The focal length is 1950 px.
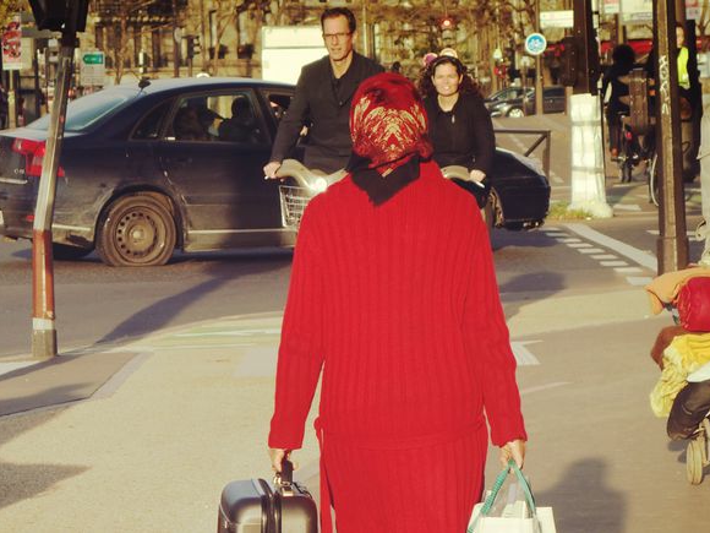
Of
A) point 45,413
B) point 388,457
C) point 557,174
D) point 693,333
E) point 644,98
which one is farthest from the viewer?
point 557,174

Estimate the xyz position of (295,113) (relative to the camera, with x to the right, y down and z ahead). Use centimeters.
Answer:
(-33, -84, 1071)

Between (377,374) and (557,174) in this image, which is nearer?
(377,374)

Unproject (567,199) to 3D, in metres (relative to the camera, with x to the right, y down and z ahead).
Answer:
(2.64, -0.84, 24.57)

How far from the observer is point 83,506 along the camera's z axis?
7016mm

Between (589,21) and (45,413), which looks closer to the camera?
(45,413)

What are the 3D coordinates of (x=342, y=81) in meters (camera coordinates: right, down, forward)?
(-0.07, -1.01, 10.73)

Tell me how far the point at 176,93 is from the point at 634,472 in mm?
9931

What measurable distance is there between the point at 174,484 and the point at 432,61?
569 cm

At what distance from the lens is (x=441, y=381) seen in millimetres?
4343

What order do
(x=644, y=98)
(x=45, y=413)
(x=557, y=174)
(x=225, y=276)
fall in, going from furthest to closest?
(x=557, y=174)
(x=225, y=276)
(x=644, y=98)
(x=45, y=413)

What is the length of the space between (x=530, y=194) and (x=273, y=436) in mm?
13571

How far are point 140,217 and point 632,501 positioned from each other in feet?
33.4

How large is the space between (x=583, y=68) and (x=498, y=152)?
3422 millimetres

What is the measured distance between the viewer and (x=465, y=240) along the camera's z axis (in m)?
4.39

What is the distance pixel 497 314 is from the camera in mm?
4474

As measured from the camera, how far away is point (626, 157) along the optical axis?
26006mm

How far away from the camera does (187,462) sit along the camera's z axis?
25.7ft

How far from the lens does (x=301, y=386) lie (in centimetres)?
441

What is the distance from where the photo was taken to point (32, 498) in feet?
23.5

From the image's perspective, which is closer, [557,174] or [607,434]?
[607,434]

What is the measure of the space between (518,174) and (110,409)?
360 inches

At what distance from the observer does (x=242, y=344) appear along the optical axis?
11919 millimetres
